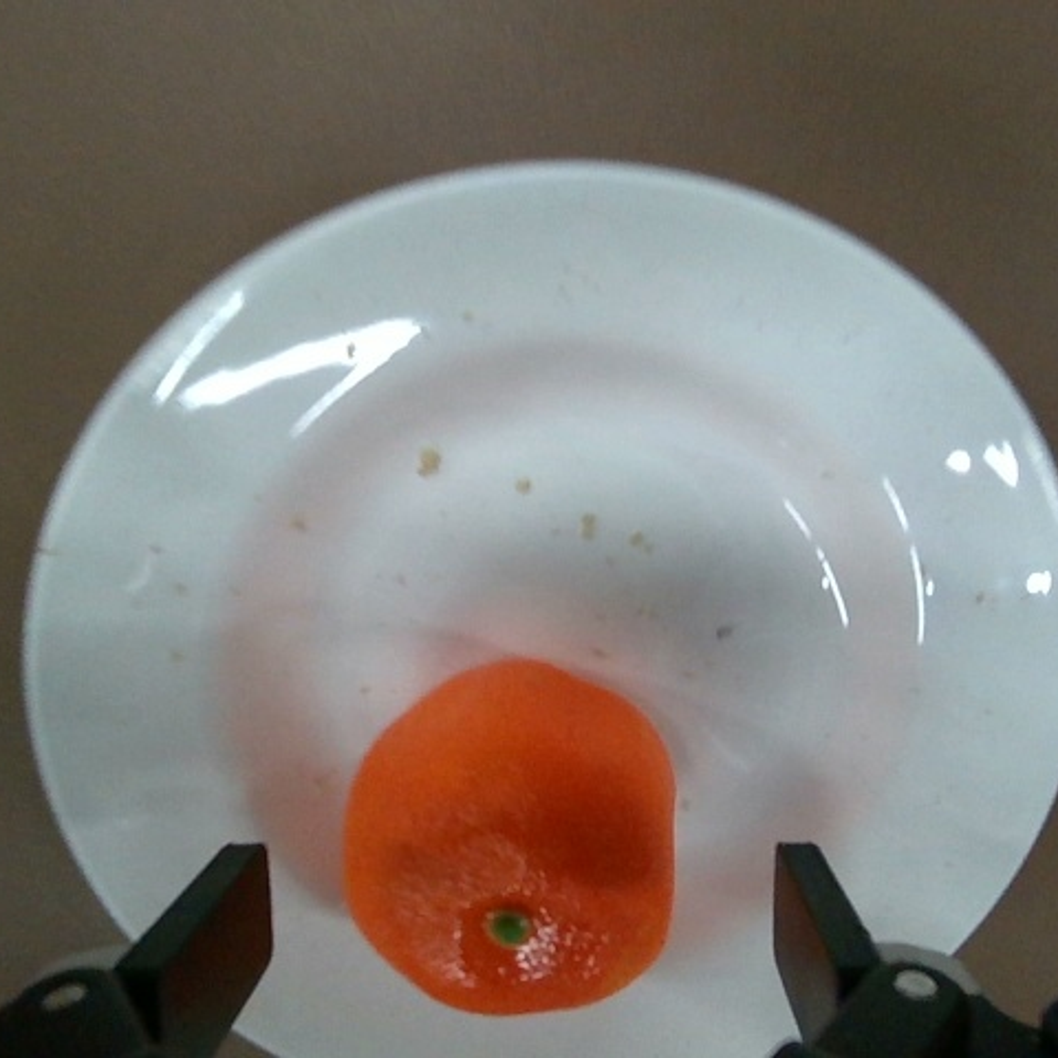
Input: How wide must the gripper open to fit around the orange? Reply in plain English.
Output: Side to side, the width of the orange is about 0.064 m.
Input: Distance, the orange @ (510, 834) to the plate @ (571, 397)? Reply in plain English.
Output: The distance from the orange to the plate is 0.086 m.
Input: What's the camera depth reading for the plate? Reply in plain English.
Output: In camera coordinates, the plate has a depth of 0.176 m.
